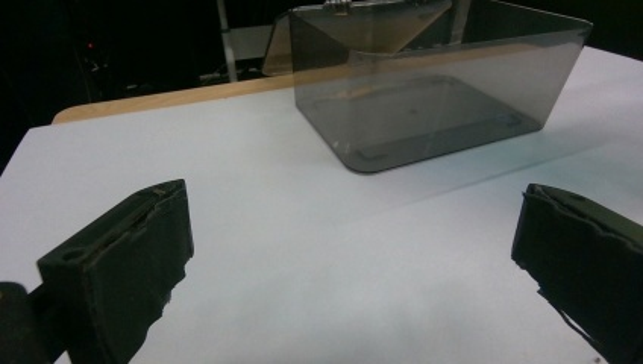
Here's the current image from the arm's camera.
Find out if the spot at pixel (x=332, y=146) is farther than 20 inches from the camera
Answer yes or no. No.
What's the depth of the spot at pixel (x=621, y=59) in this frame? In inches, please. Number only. 19.8
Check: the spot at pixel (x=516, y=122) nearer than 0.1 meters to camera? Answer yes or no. No.
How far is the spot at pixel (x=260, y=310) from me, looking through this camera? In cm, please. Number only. 18.0
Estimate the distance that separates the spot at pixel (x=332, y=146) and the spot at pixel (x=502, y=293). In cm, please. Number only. 17.3
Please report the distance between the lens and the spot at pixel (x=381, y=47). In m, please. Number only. 0.398
